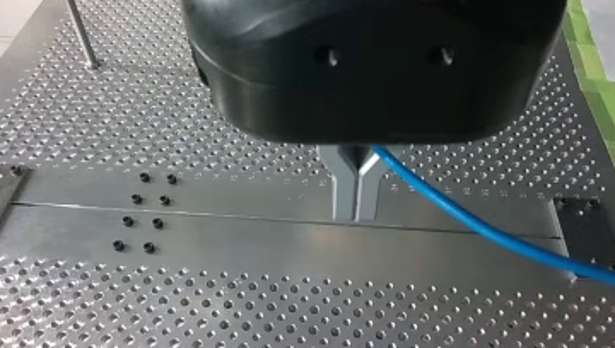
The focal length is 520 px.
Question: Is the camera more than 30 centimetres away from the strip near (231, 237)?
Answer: Yep.

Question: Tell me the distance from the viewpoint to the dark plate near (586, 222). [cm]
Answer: 54 centimetres.

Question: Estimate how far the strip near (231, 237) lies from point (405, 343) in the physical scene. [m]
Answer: 0.20 metres.

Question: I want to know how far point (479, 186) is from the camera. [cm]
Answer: 58 centimetres.

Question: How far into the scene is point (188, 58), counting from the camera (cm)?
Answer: 73 centimetres.

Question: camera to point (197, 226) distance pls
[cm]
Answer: 54 centimetres.

